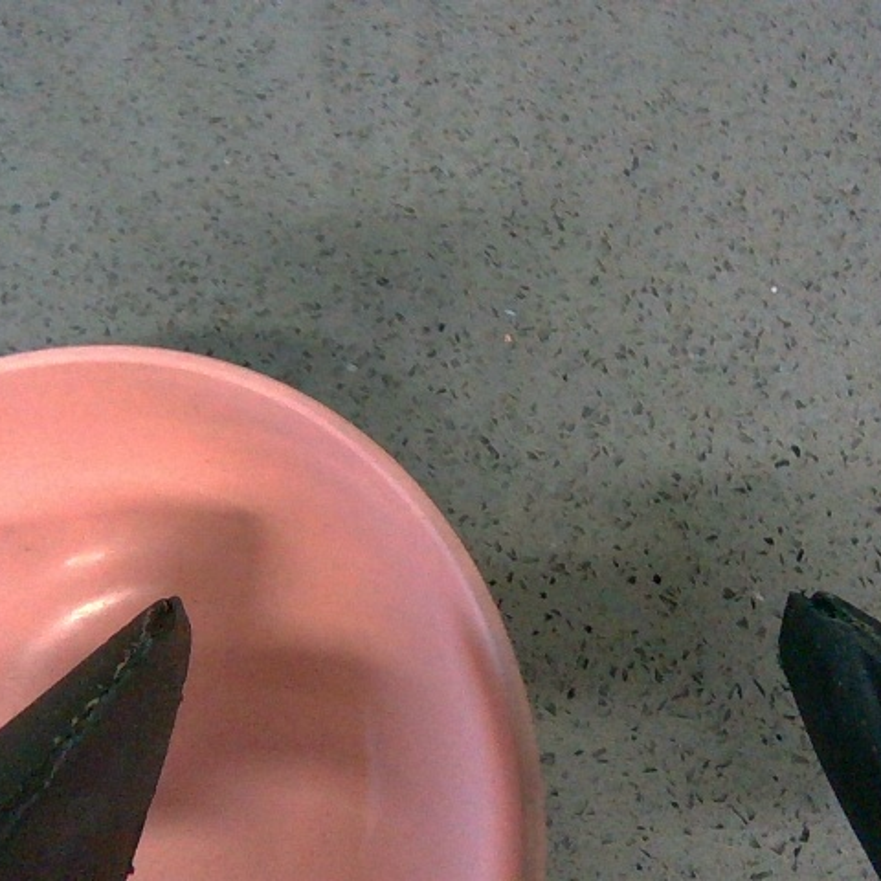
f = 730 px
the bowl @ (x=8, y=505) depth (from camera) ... 13.8 centimetres
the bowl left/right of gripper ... left
